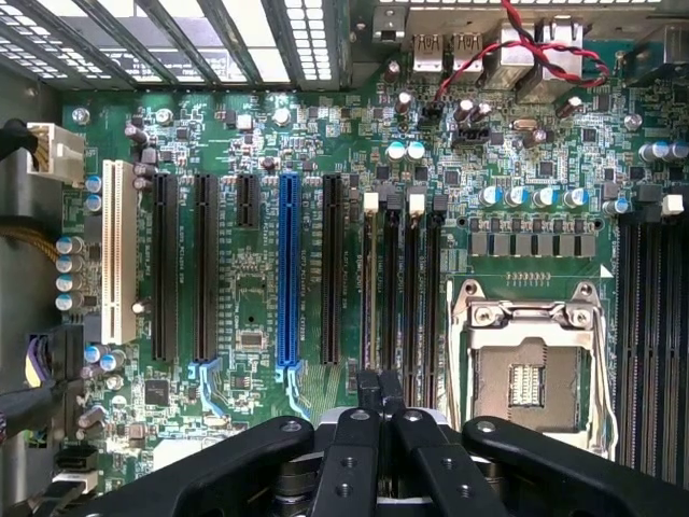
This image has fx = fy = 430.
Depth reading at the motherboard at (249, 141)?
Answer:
~20.7 cm
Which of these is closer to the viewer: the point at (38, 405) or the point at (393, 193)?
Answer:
the point at (38, 405)
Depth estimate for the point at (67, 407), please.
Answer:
~19.8 cm
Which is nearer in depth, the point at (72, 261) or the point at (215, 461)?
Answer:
the point at (215, 461)
